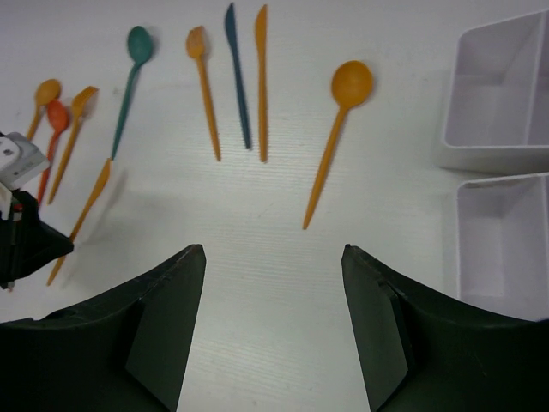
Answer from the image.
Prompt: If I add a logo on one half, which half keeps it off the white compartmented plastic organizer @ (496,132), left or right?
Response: left

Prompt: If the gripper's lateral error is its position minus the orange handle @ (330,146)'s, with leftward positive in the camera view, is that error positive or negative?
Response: positive

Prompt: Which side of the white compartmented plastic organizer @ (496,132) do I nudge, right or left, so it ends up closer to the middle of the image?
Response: right

